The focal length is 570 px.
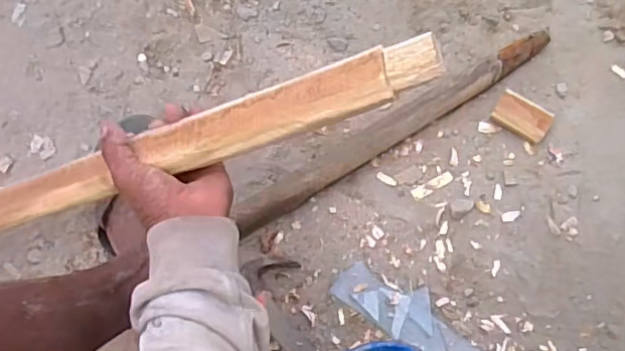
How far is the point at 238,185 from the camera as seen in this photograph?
0.748 meters

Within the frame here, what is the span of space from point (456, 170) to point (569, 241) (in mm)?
172

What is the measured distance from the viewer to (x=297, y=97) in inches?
17.87

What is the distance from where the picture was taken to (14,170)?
77.5 cm

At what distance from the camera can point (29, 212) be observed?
0.571 meters

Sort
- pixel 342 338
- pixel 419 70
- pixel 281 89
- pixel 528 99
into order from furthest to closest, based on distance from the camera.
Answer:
pixel 528 99, pixel 342 338, pixel 281 89, pixel 419 70

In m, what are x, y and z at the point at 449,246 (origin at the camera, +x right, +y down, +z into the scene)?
(0.177, 0.092, 0.727)

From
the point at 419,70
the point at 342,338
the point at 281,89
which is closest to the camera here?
the point at 419,70

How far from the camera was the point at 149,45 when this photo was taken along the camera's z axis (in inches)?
32.19

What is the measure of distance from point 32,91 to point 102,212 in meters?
0.226

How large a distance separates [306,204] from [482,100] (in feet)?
0.955

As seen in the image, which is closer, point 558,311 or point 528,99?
point 558,311

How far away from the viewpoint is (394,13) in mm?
831

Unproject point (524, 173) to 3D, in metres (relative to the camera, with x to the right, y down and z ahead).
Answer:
(0.288, -0.003, 0.756)

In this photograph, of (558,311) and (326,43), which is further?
(326,43)

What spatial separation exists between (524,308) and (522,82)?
1.034ft

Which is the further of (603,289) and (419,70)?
(603,289)

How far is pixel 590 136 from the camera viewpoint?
783 millimetres

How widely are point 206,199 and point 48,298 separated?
0.154 m

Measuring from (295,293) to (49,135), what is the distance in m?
0.394

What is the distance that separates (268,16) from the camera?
83.2 cm

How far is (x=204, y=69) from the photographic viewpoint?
2.647 ft

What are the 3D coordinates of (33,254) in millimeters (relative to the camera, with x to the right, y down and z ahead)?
(-350, 100, 738)
